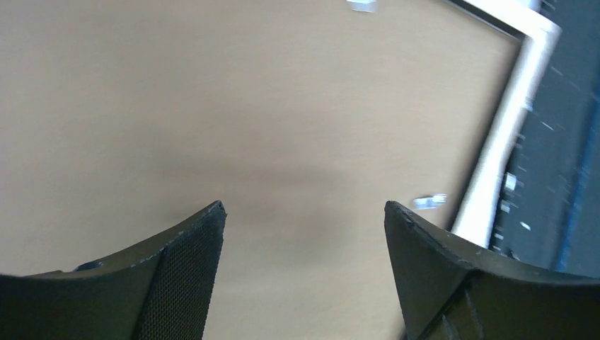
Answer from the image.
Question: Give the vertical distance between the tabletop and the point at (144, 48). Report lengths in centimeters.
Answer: It's 0.0 cm up.

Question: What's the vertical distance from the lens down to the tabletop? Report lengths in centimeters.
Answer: It's 18.7 cm up.

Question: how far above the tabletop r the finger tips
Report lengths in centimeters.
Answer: I'd estimate 4.6 cm.

